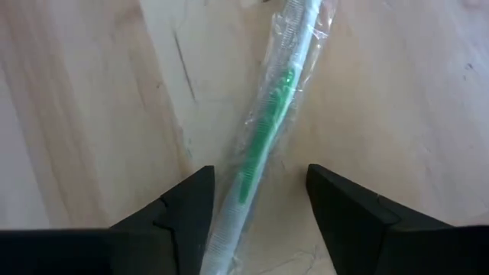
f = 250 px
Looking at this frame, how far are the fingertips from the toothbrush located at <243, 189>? 1.4 centimetres
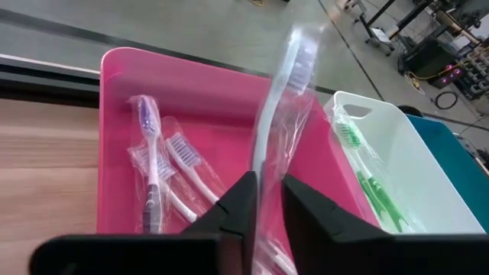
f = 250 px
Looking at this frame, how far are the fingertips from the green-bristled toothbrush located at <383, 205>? 18.9 centimetres
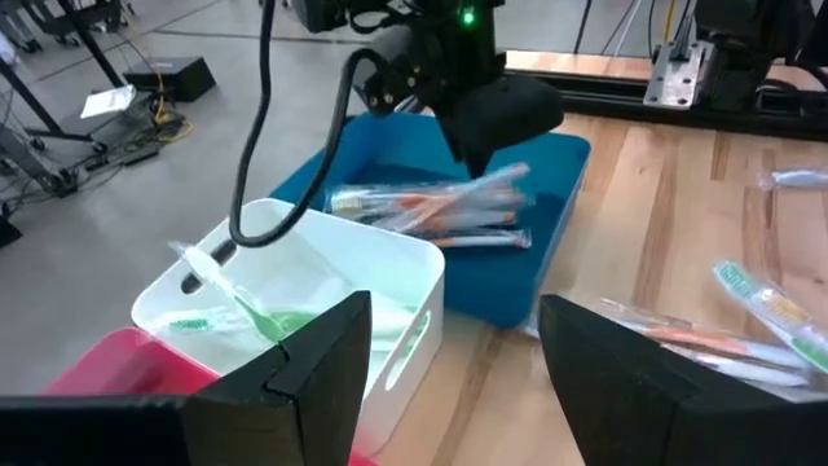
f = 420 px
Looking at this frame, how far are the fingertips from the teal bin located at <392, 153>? 41.3 centimetres
